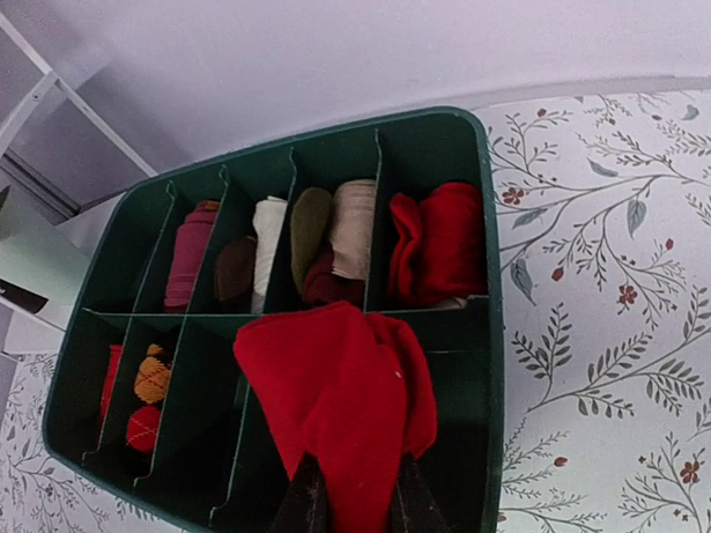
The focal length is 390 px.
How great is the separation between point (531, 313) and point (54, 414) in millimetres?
343

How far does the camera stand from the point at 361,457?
7.5 centimetres

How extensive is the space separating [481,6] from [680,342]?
288 millimetres

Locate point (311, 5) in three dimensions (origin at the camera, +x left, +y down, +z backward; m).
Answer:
(0.037, -0.219, -0.279)

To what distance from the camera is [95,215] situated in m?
0.414

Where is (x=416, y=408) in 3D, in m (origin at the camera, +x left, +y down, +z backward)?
(-0.015, 0.034, -0.090)

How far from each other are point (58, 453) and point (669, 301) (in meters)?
0.412

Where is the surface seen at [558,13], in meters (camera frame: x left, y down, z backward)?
(-0.172, -0.213, -0.254)

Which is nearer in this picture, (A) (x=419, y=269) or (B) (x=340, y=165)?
(A) (x=419, y=269)

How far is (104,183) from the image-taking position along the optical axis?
20.29 inches

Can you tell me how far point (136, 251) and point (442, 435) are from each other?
0.958 feet

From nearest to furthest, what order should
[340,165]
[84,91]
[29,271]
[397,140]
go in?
[397,140] → [340,165] → [29,271] → [84,91]

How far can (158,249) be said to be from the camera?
0.912 ft

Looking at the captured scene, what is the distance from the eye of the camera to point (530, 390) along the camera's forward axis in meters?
0.201

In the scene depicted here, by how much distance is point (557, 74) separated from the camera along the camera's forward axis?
1.016ft

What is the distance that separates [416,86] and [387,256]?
0.219m

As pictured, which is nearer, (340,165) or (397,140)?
(397,140)

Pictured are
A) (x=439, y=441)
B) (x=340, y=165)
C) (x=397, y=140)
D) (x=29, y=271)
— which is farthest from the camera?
(x=29, y=271)

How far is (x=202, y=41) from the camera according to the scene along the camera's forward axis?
0.312m

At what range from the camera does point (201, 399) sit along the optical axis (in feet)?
0.749

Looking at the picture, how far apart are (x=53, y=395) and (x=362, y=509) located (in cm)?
28.7

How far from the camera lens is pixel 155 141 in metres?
0.437

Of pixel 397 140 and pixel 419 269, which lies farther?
pixel 397 140
